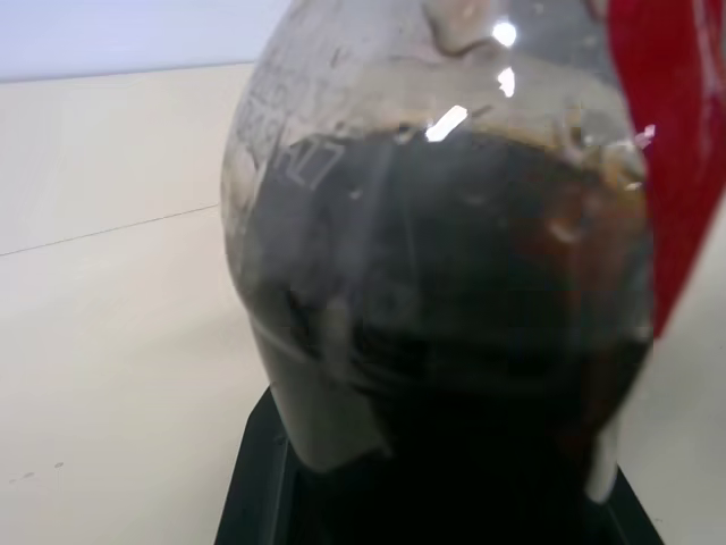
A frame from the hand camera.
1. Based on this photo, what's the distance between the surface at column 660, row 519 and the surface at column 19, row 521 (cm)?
About 17.3 centimetres apart.
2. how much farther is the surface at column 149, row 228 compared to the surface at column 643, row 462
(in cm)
The surface at column 149, row 228 sits 10.1 centimetres further back.
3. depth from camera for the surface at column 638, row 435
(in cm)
14.5 centimetres or so.
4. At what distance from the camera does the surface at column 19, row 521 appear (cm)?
I'd estimate 11.7 centimetres.
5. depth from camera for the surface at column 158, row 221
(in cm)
Estimated at 24.4 centimetres.
